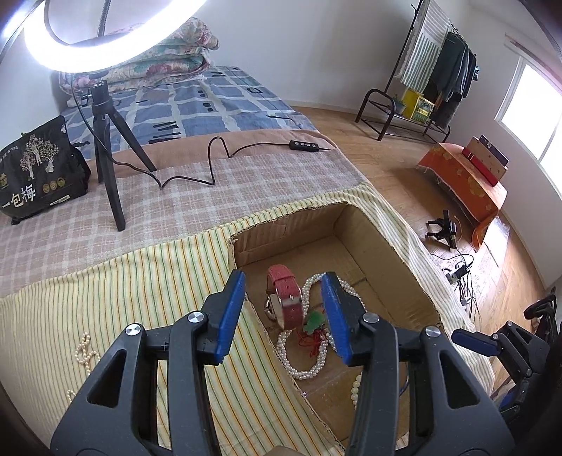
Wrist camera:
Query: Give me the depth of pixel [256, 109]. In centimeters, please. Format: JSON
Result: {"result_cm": 62.7}
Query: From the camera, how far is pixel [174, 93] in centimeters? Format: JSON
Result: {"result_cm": 64.0}
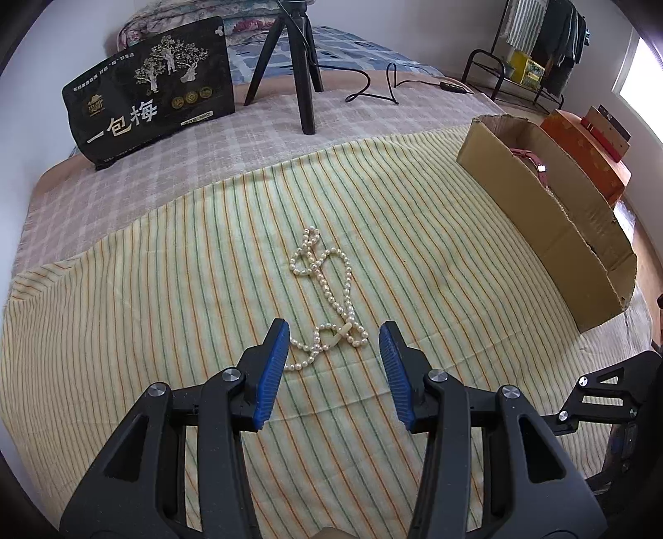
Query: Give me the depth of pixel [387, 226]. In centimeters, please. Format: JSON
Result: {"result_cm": 19.8}
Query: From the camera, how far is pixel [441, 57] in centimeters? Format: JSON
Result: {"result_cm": 136.4}
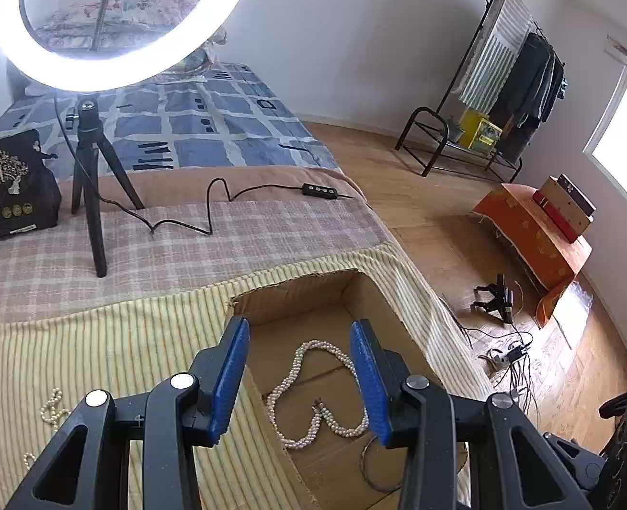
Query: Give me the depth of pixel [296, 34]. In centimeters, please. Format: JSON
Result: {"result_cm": 123.4}
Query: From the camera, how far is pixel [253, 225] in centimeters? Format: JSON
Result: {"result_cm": 43.4}
